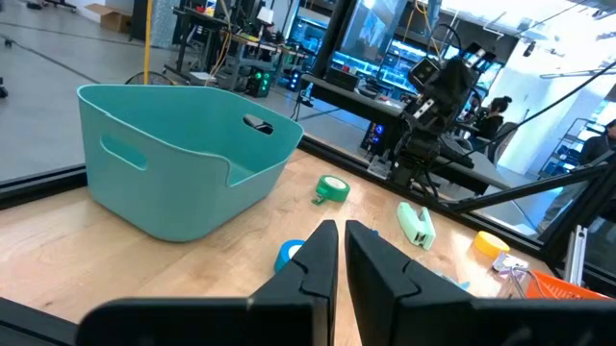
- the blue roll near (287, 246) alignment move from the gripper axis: Left by 37 millimetres, down by 141 millimetres.
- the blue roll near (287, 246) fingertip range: 255 millimetres.
